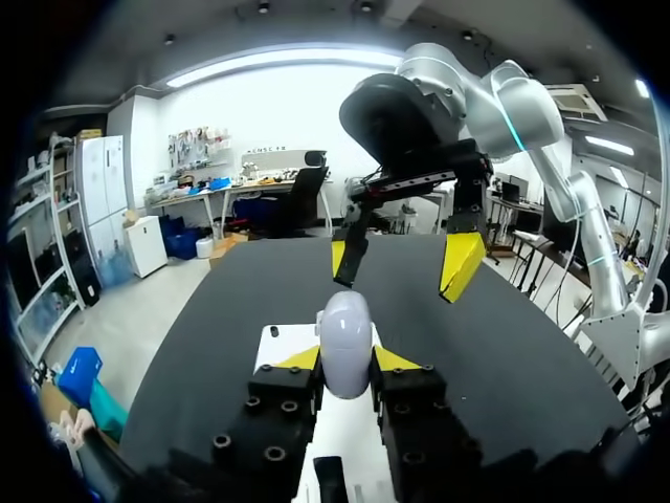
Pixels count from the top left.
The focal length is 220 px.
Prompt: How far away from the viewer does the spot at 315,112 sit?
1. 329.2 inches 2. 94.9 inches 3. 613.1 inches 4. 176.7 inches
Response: 2.

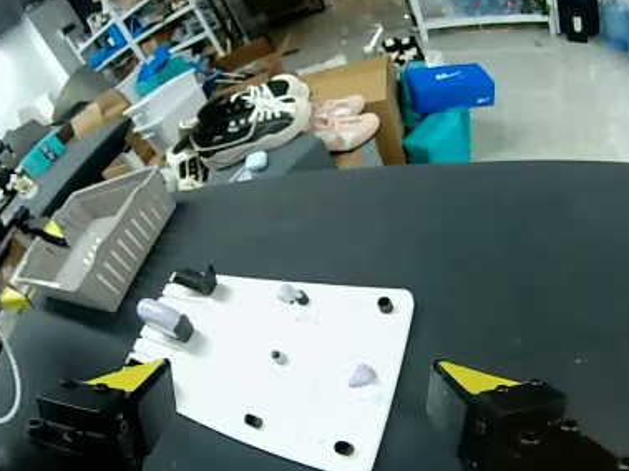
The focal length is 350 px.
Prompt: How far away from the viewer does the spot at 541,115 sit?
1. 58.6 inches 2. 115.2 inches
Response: 1.

